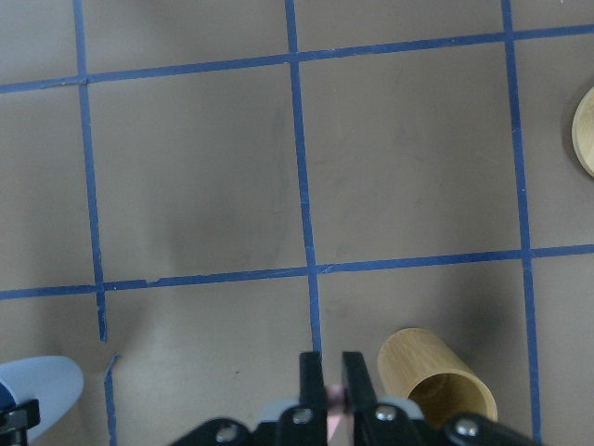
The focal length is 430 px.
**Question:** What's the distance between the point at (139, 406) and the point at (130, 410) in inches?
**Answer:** 0.5

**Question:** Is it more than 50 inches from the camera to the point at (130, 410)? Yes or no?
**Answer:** No.

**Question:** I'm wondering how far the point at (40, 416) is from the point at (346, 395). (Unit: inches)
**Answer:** 14.2

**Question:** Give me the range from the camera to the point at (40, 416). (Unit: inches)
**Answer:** 14.9

